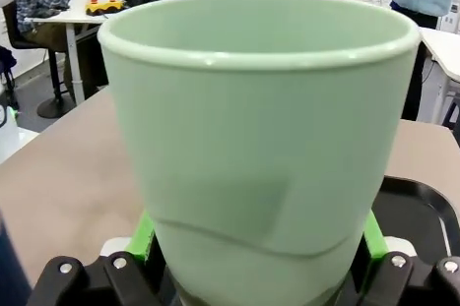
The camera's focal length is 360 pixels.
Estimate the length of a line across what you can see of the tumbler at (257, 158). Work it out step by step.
Actual span ≈ 5.8 cm
Edges: (134, 165), (390, 152)
Apparent span = √((390 - 134)² + (165 - 152)²) = 256 px
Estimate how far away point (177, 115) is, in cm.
6.1
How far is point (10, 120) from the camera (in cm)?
55.3
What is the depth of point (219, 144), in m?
0.061
